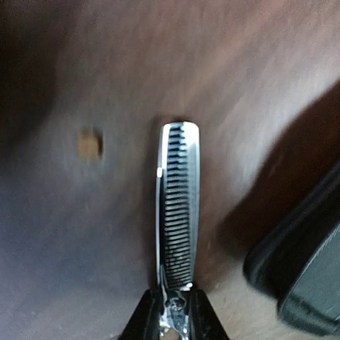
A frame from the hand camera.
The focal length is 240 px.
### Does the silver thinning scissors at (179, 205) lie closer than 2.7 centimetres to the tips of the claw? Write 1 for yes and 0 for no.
0

